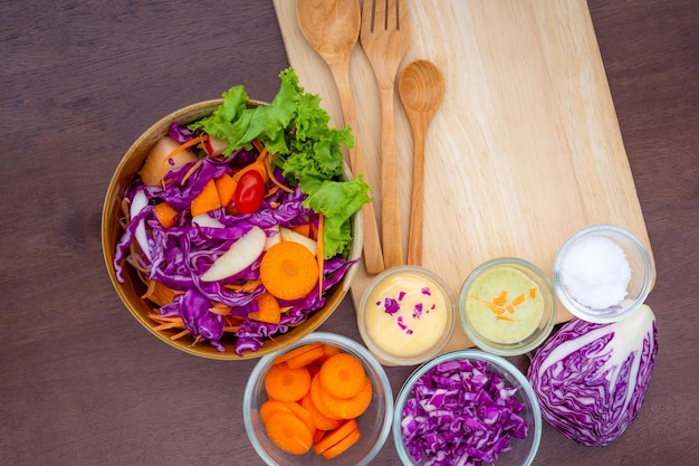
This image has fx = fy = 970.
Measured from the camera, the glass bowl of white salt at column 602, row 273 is 683 mm away.
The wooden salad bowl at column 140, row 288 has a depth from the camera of 640 mm.
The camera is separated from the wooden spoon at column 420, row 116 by 673 mm.
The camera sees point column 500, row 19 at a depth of 680 mm.
